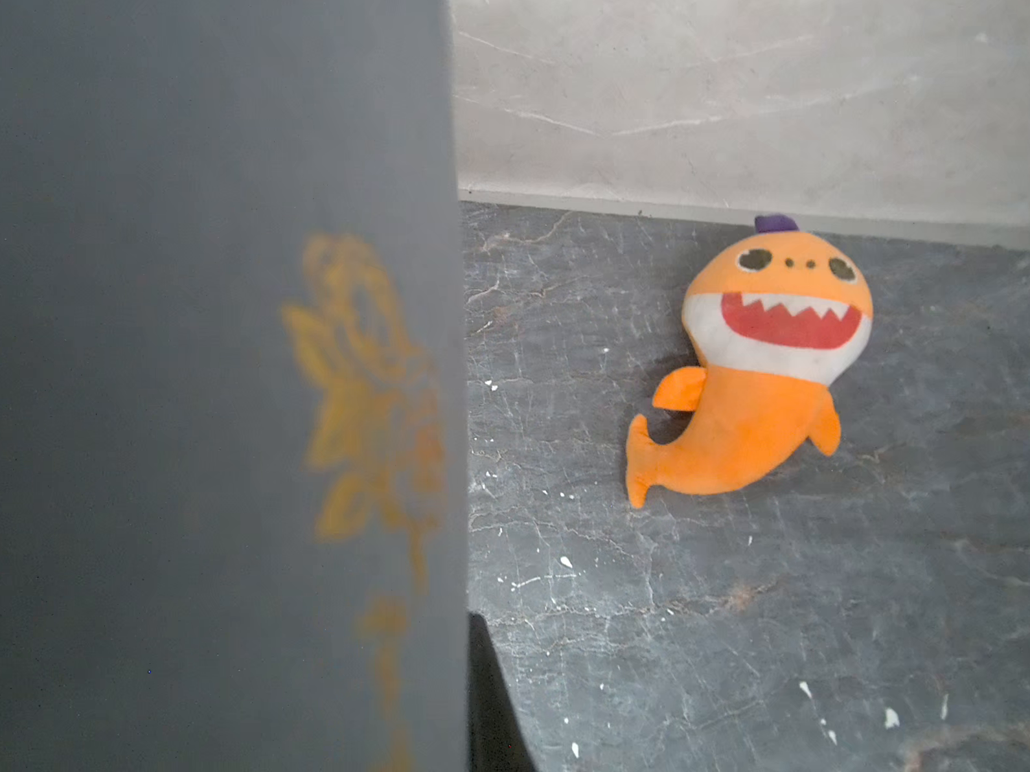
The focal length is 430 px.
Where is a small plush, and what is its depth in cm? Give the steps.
Location: (776, 304)
Opposite edges: (708, 494), (817, 237)
Span in pixels = sqrt((817 - 708)**2 + (494 - 237)**2) = 279 px
Real span ~ 19.4 cm
Depth = focal length * real span / span in pixels = 430 * 19.4 / 279 = 29.9 cm
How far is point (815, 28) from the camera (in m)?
0.335
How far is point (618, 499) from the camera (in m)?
0.343
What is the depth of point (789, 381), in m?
0.300
